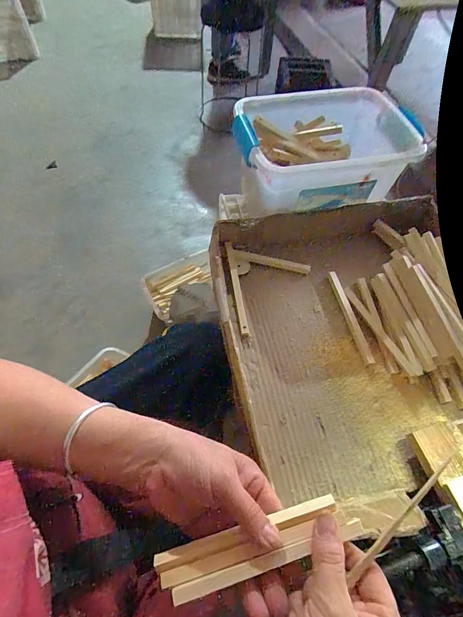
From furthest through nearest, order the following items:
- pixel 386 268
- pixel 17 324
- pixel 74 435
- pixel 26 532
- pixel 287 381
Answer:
pixel 17 324
pixel 386 268
pixel 287 381
pixel 74 435
pixel 26 532

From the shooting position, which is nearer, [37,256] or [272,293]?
[272,293]

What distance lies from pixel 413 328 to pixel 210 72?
2260 millimetres

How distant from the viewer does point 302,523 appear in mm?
275

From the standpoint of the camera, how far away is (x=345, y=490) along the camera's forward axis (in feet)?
1.281

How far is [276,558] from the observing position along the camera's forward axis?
0.261 meters

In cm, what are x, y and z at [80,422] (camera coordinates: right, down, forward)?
(-14.0, 10.6, 30.4)

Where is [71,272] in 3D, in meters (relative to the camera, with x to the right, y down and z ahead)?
(-0.616, -0.139, 1.263)

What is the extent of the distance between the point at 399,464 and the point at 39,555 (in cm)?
39.1

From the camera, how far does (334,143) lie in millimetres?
573

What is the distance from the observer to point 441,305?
467 millimetres

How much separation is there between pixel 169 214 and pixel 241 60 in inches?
55.92

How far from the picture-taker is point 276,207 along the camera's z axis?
530 mm

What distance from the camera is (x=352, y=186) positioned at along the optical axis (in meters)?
0.518

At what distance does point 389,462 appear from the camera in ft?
1.349

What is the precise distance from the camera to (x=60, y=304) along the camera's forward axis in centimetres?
121.8

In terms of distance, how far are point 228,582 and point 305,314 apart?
346 millimetres

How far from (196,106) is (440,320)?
2.365 metres

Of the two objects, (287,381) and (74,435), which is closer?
(74,435)

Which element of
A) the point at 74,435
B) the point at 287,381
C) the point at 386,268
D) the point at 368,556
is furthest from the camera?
the point at 386,268

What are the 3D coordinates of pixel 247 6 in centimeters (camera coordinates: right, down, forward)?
(10.2, -194.5, 211.1)

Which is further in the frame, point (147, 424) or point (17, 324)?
point (17, 324)

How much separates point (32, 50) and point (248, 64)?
123.7 centimetres
